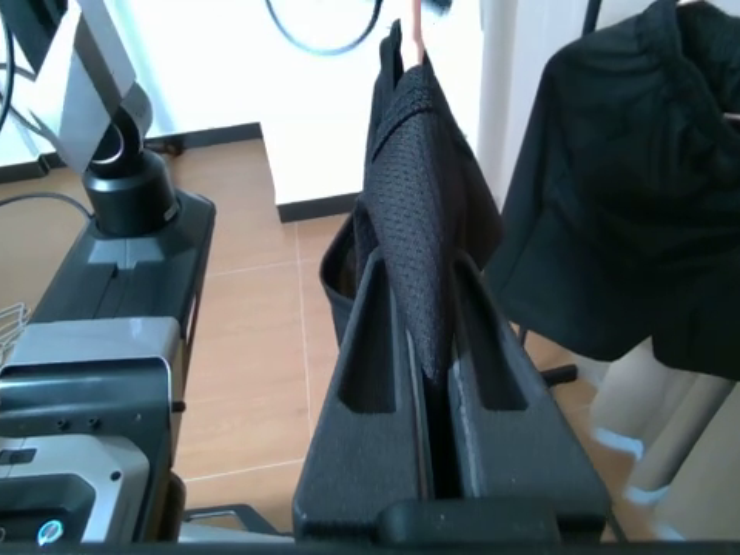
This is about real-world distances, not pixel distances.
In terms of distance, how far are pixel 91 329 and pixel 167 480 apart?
0.155 m

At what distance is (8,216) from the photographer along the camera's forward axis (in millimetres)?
2235

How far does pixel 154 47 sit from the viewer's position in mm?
2231

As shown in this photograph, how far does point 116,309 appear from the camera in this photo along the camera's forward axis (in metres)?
0.480

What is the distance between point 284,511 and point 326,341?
515mm

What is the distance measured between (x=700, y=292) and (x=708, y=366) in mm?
160

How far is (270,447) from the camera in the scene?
1.282 meters

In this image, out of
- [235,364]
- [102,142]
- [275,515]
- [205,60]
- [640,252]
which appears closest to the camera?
[102,142]

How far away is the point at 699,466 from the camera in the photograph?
3.251 feet

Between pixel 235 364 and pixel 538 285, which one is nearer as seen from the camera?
pixel 538 285

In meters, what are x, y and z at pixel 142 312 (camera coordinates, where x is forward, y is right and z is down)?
(0.480, -0.219, 0.033)

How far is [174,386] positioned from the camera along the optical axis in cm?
44.3

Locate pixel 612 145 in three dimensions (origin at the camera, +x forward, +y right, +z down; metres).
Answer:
(0.538, 0.267, -0.145)

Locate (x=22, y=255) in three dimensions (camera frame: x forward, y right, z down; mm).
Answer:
(2012, -1408, -90)

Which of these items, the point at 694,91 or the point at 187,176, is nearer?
the point at 694,91

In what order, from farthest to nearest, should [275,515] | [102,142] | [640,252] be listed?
1. [275,515]
2. [640,252]
3. [102,142]

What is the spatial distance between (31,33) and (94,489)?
0.350m

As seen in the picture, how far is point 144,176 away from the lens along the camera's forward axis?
51.7cm

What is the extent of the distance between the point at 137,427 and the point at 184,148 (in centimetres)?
237.5

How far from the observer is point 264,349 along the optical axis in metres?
1.525

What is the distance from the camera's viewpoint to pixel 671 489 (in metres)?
1.086

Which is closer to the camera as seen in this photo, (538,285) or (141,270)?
(141,270)

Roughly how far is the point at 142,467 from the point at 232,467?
0.936 metres
